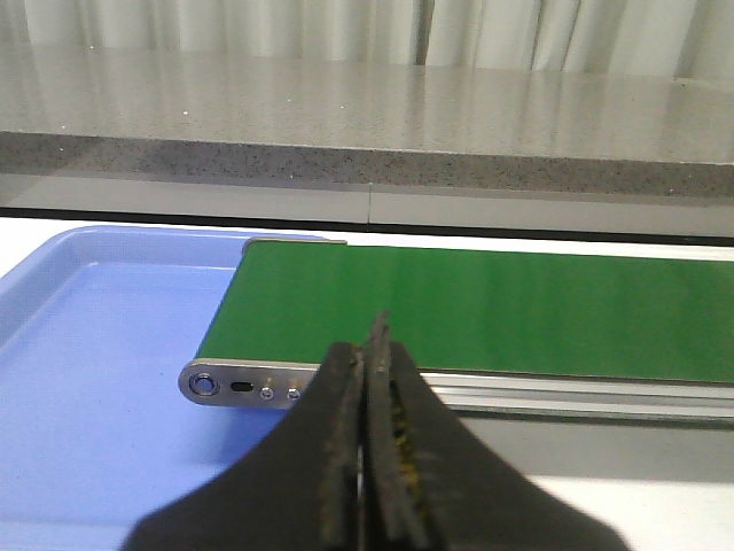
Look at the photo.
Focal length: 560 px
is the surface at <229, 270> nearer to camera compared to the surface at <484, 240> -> Yes
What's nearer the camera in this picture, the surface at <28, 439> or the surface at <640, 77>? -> The surface at <28, 439>
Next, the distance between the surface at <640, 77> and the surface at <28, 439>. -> 1116 mm
